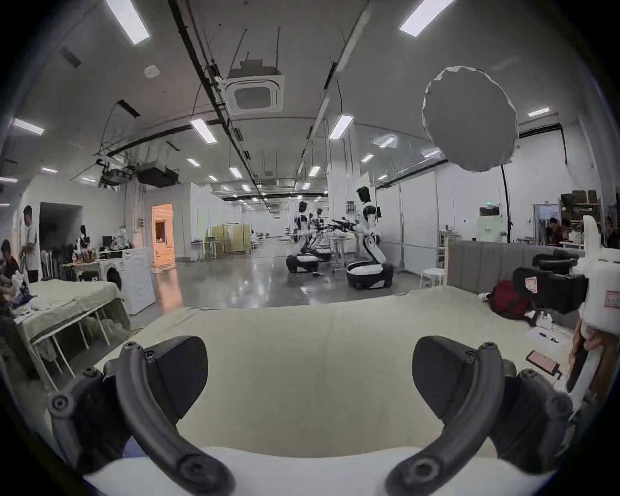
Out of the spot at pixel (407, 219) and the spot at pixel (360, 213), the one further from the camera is the spot at pixel (407, 219).
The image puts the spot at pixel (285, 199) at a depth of 25.0 ft.
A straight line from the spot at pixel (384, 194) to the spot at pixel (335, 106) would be 11.3 ft long.
